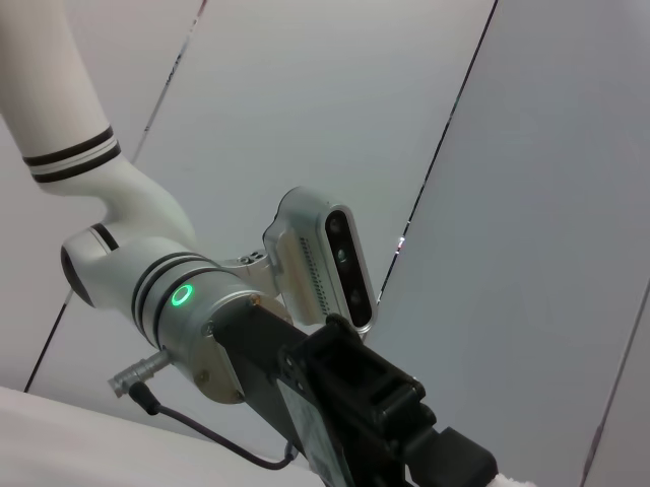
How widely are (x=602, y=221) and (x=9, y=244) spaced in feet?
2.205

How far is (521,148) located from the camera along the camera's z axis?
0.816 m

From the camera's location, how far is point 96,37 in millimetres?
756

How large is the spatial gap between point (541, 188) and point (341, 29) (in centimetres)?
36.8

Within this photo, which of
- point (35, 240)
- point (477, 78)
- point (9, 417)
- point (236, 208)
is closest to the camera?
point (9, 417)

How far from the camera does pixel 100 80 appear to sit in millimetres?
760

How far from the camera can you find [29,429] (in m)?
0.602

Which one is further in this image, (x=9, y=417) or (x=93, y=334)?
(x=93, y=334)

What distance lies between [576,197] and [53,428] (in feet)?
2.028

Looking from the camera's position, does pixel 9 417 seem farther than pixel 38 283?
No

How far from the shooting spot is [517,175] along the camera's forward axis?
0.802 m

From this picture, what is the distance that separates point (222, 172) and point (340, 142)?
0.596 ft

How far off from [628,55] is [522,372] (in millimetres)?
394

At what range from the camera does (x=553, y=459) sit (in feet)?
1.992

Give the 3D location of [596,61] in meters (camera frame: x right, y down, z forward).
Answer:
(0.328, -0.228, 0.769)

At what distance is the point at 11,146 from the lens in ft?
2.372

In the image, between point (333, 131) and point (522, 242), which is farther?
point (333, 131)

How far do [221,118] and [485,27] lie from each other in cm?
46.3

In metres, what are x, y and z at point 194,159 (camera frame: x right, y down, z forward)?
(-0.181, -0.113, 0.814)

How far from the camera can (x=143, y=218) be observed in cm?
42.6

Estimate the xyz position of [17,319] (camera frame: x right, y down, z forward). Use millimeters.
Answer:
(-372, 88, 736)

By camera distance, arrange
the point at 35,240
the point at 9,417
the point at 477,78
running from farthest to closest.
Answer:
the point at 477,78, the point at 35,240, the point at 9,417

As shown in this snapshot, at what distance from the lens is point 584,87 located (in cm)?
76.8
